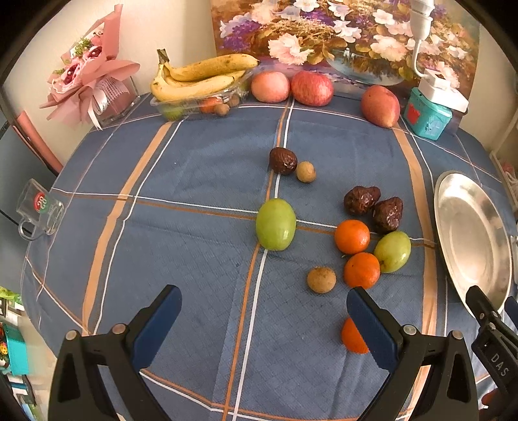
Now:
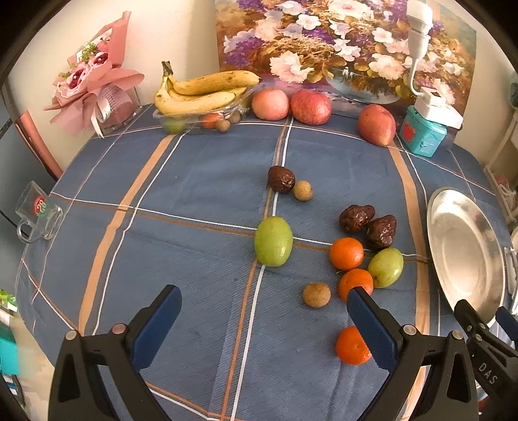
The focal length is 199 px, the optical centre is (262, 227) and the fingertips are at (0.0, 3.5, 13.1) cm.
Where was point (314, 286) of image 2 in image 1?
[319, 270]
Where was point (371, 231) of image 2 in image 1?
[377, 213]
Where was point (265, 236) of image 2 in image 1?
[267, 219]
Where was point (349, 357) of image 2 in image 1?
[355, 345]
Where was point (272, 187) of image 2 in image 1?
[273, 169]
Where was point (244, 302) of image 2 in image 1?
[247, 288]
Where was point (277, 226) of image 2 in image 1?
[280, 209]
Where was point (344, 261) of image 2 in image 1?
[349, 244]
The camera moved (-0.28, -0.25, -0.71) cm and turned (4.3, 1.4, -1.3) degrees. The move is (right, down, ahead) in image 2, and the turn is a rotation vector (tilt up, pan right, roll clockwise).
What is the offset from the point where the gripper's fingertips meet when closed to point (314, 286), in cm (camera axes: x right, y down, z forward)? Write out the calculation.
In image 1: (319, 270)
Lens distortion: small
Without the rotation = (319, 270) rotated by (-4.3, -1.4, 1.3) degrees = (314, 287)
Parallax in y = 287 − 286 = 1 px, too small to triangulate
Estimated depth ≈ 17.8 cm
Right of the camera ≈ 4.9 cm
Down from the camera ≈ 5.6 cm
Offset = (right, down, depth) − fingertips = (4.9, 5.6, 17.8) − (0.0, 3.5, 13.1) = (4.9, 2.1, 4.7) cm
Between the fingers? no
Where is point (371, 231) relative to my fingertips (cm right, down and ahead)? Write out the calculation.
In image 1: (377, 213)
Lens distortion: too large to triangulate
Estimated depth ≈ 19.6 cm
Right of the camera ≈ 12.1 cm
Down from the camera ≈ 0.5 cm
Offset = (right, down, depth) − fingertips = (12.1, 0.5, 19.6) − (0.0, 3.5, 13.1) = (12.1, -3.0, 6.5) cm
Between the fingers? no
